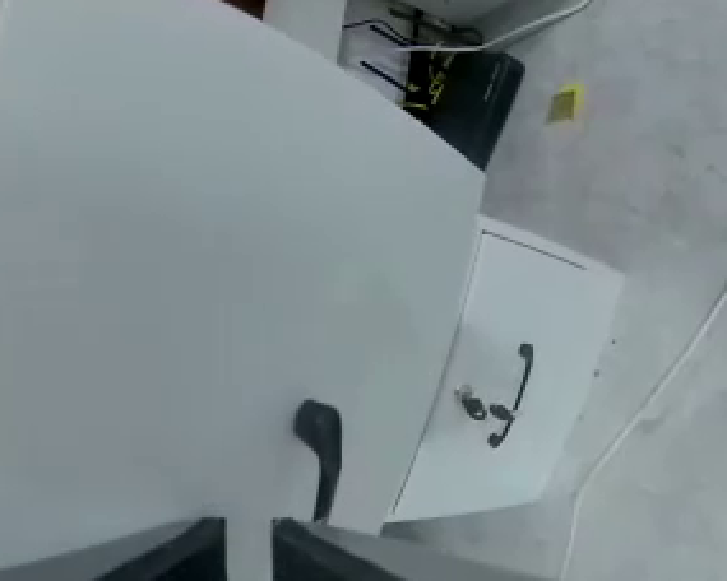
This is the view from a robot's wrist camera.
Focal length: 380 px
(1) Point [519, 307] and point [52, 579]: which of them is farther from the lens?
Solution: point [519, 307]
(2) Estimate depth: the small white cabinet near [511, 393]. (in m)
Solution: 0.383 meters
(3) Which has the larger distance to the camera, point [327, 549] or point [534, 314]?
Solution: point [534, 314]
(4) point [455, 577] or point [493, 437] nearer to camera
Solution: point [455, 577]
(5) What's the distance from my viewpoint to point [427, 508], in m?
Solution: 0.380 meters
(6) dist point [327, 549] to the small white cabinet near [511, 393], in m?
Solution: 0.342 meters
